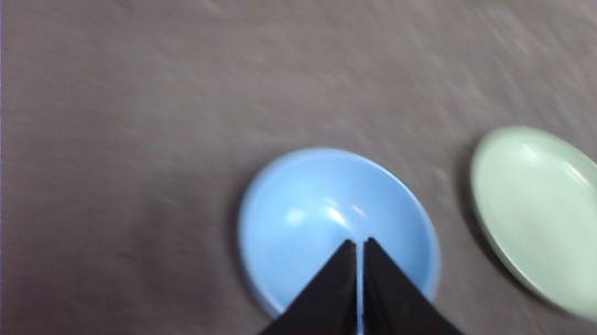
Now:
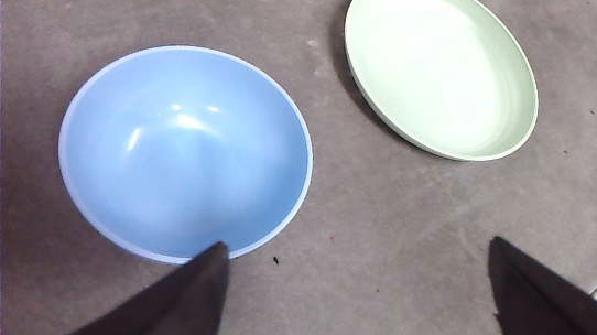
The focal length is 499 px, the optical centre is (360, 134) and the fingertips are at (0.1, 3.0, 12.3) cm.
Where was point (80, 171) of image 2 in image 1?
[257, 237]
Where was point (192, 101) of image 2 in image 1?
[342, 200]
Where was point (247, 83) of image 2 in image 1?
[391, 193]
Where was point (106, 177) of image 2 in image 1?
[271, 246]
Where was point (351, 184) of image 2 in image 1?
[459, 309]
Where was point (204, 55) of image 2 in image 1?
[362, 164]
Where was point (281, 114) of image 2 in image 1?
[413, 224]
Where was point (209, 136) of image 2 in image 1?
[348, 232]
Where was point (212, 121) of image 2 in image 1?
[353, 220]
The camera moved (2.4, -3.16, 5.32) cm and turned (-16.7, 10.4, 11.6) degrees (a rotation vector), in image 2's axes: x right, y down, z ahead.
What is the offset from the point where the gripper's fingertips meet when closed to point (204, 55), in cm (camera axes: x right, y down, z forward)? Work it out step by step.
In image 1: (362, 164)
Lens distortion: small
Corrected for the turn = (362, 164) rotated by (16.7, -10.4, -11.6) degrees = (260, 25)
Shift in x = 260 - 204 = 56 px
Pixels from centre = 260 - 360 = -100 px
Depth = (focal length × move right - pixels from centre × move ahead) / shift = (499 × 2.4 - (-100) × 5.32) / 56 = (1197.6 - (-532)) / 56 = 1729.6 / 56 = 30.9 cm
Right of the camera = (x - centre x) × depth / focal length = (204 - 360) × 30.9 / 499 = -9.7 cm
Down from the camera = (y - centre y) × depth / focal length = (55 - 134) × 30.9 / 499 = -4.9 cm
From the fingertips = (right, down, depth) - fingertips = (-9.7, -4.9, 30.9) - (0.1, 3.0, 12.3) = (-9.8, -7.9, 18.6) cm
Between the fingers? no
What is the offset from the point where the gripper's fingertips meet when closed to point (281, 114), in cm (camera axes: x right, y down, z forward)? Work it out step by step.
In image 1: (413, 224)
Lens distortion: small
Corrected for the turn = (413, 224) rotated by (16.7, -10.4, -11.6) degrees = (324, 75)
Shift in x = 324 - 281 = 43 px
Pixels from centre = 324 - 360 = -36 px
Depth = (focal length × move right - pixels from centre × move ahead) / shift = (499 × 2.4 - (-36) × 5.32) / 43 = (1197.6 - (-191.52)) / 43 = 1389.12 / 43 = 32.3 cm
Right of the camera = (x - centre x) × depth / focal length = (281 - 360) × 32.3 / 499 = -5.1 cm
Down from the camera = (y - centre y) × depth / focal length = (114 - 134) × 32.3 / 499 = -1.3 cm
From the fingertips = (right, down, depth) - fingertips = (-5.1, -1.3, 32.3) - (0.1, 3.0, 12.3) = (-5.2, -4.3, 20.0) cm
Between the fingers? no
